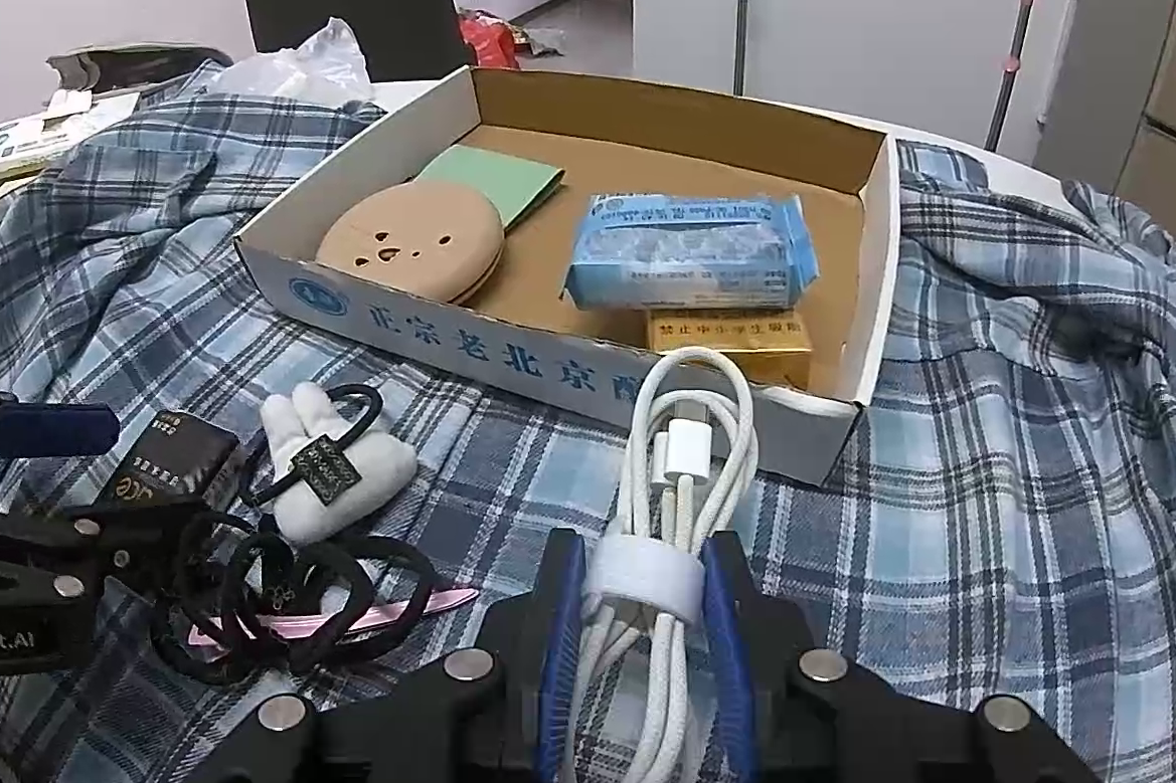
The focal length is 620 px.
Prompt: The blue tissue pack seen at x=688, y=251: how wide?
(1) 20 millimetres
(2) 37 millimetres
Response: (2)

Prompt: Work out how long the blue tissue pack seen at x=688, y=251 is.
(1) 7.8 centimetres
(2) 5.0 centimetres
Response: (1)

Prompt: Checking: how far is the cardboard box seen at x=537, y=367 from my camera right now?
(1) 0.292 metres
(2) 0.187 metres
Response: (2)

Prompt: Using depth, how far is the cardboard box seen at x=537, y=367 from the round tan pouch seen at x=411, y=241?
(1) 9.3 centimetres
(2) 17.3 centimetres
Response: (1)

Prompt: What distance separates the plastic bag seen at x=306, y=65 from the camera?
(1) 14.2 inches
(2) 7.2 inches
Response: (1)

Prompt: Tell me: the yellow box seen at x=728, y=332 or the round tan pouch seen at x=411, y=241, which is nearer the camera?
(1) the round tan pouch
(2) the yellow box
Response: (2)

